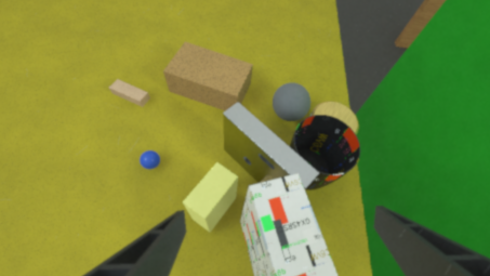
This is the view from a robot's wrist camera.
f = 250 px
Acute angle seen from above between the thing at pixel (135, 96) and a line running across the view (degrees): 25
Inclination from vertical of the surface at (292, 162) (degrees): 90
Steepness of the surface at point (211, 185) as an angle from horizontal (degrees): 0
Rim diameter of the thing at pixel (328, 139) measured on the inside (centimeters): 9
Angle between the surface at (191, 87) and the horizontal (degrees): 89
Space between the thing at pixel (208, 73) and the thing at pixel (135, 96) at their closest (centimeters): 3
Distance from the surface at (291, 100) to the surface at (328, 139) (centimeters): 9
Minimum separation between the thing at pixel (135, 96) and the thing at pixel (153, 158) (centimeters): 10
